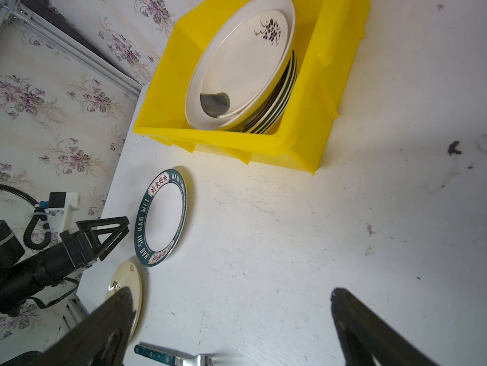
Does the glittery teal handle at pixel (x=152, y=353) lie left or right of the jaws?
My answer: left.
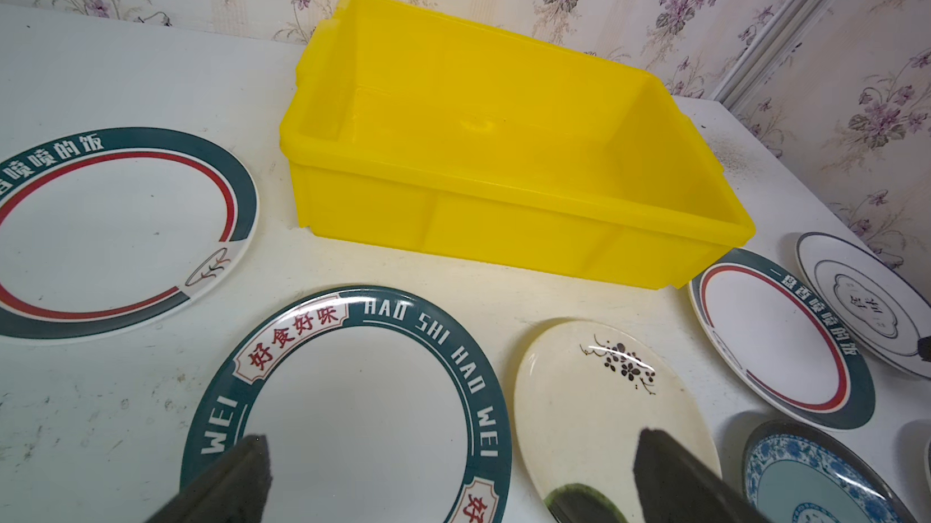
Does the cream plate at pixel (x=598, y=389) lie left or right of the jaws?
My answer: right.
